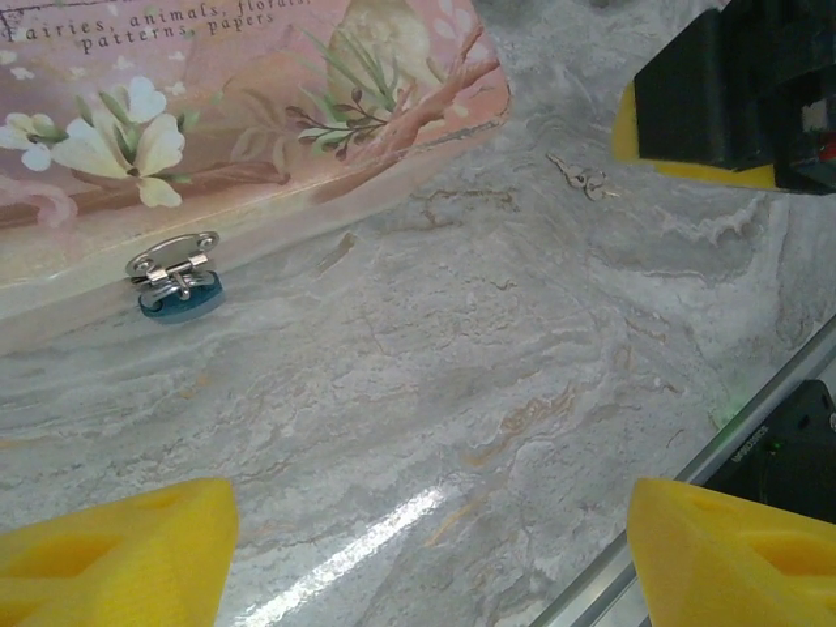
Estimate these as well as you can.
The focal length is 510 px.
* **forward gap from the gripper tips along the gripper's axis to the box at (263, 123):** 7.2 cm
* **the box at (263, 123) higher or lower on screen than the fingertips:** higher
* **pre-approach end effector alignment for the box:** left 4.3 cm, then up 5.8 cm
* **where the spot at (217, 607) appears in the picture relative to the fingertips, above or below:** below
